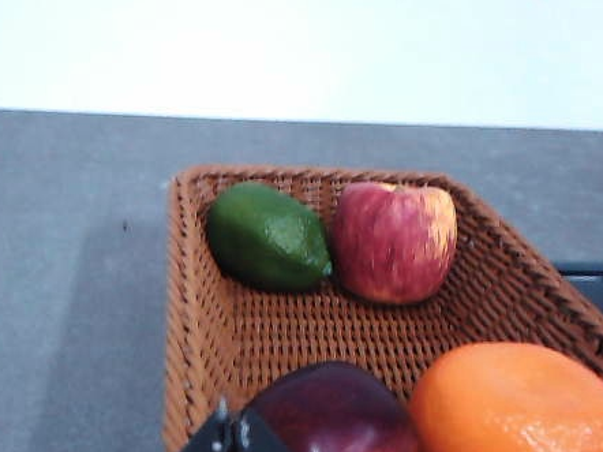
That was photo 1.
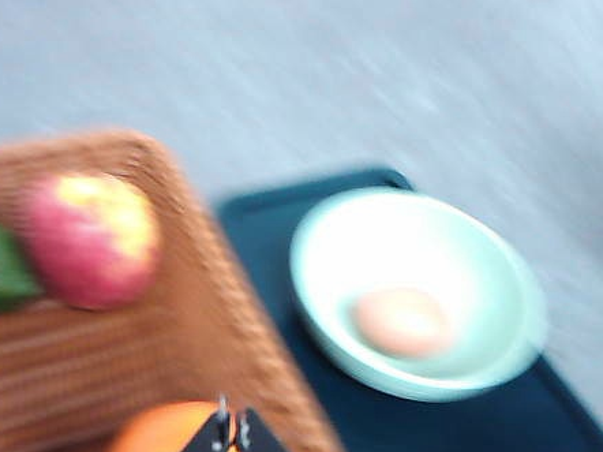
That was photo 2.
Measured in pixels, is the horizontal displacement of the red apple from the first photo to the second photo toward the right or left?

left

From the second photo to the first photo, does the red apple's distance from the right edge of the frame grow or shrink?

shrink

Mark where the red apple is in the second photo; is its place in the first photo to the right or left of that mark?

right

